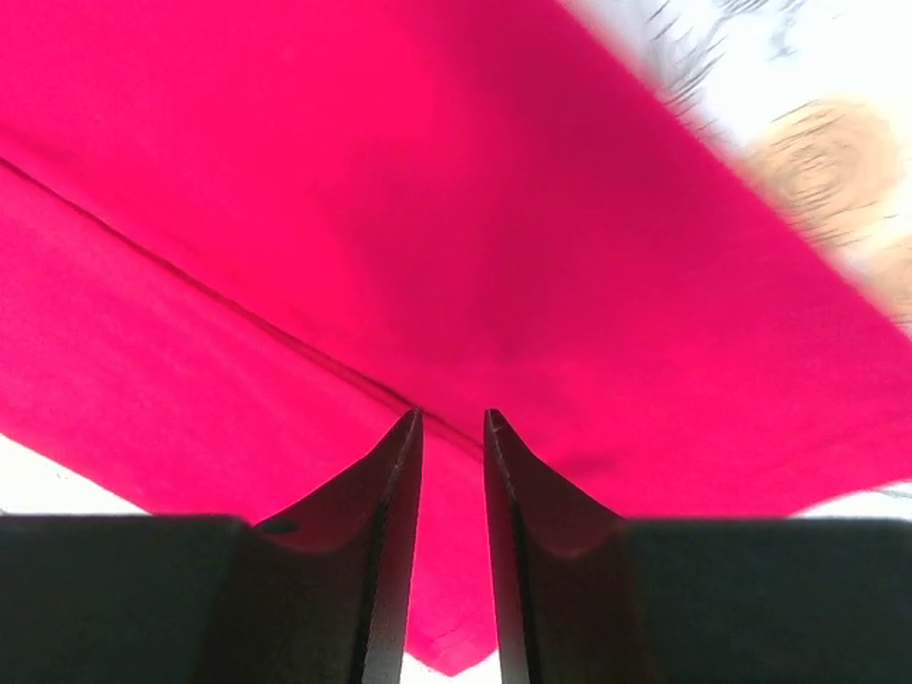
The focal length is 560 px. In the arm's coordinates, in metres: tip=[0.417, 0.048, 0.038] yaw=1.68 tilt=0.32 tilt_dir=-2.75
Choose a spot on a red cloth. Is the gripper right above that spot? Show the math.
Red cloth: pixel (429, 198)
Spot straight below the gripper: (459, 370)
Gap right in the picture ~ -0.007 m
Gap up in the picture ~ 0.053 m
Picture right, in the arm's axes = (cos(yaw), sin(yaw)) = (cos(1.68), sin(1.68)) = (-0.109, 0.994)
Picture up, in the arm's axes = (-sin(yaw), cos(yaw)) = (-0.994, -0.109)
Move = gap right * picture right + gap up * picture up = -0.007 * (-0.109, 0.994) + 0.053 * (-0.994, -0.109) = (-0.052, -0.013) m
Goal = tip + move = (0.417, 0.048) + (-0.052, -0.013) = (0.365, 0.035) m
Length of the move = sqrt((-0.052)**2 + (-0.013)**2) = 0.054 m
Lined up (within 0.02 m)? 0.054 >= 0.02, so no
